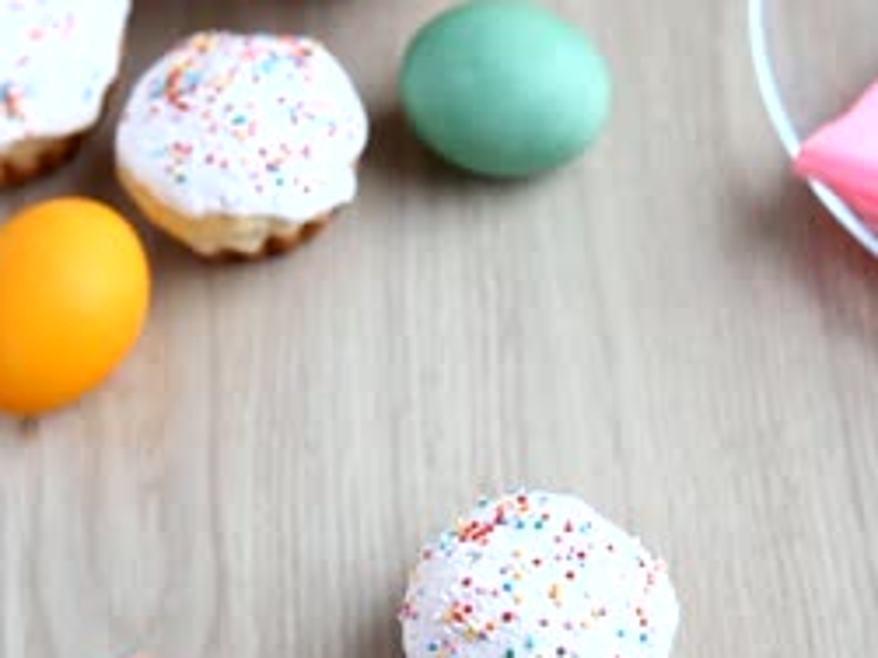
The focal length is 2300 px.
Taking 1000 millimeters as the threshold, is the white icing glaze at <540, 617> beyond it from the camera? No.
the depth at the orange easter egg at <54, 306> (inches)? It's roughly 21.9 inches from the lens.
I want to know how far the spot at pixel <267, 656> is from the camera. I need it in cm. 56.1 centimeters.
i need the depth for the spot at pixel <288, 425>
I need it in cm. Around 58.7 centimeters.
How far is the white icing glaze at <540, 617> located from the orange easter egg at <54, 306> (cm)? About 14.1 centimeters.
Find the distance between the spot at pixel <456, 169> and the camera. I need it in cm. 61.8 centimeters from the camera.
